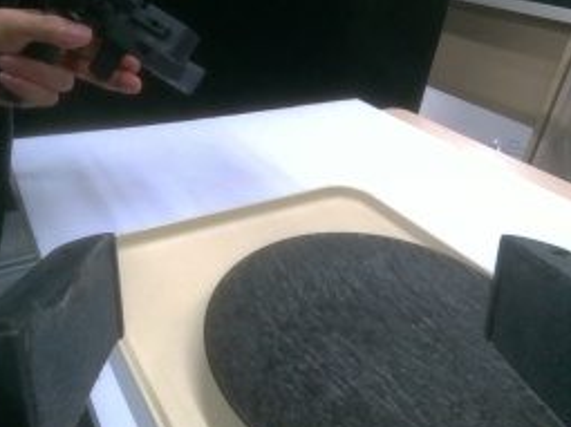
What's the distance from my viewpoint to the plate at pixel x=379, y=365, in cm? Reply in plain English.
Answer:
The z-distance from the camera to the plate at pixel x=379, y=365 is 28 cm.
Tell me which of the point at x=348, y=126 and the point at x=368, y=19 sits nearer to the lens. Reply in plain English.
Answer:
Of the point at x=348, y=126 and the point at x=368, y=19, nearest the camera position is the point at x=348, y=126.
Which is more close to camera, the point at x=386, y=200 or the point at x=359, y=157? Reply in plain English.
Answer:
Of the point at x=386, y=200 and the point at x=359, y=157, the one in front from the camera's view is the point at x=386, y=200.
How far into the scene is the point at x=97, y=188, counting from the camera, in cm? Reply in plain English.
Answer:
The camera sees the point at x=97, y=188 at a depth of 45 cm.
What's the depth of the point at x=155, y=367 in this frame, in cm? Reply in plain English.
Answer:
The camera sees the point at x=155, y=367 at a depth of 28 cm.
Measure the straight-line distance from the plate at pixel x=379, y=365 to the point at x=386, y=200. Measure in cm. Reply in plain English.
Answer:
The actual distance between the plate at pixel x=379, y=365 and the point at x=386, y=200 is close to 24 cm.
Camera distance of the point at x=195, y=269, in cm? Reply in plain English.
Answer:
The depth at the point at x=195, y=269 is 36 cm.
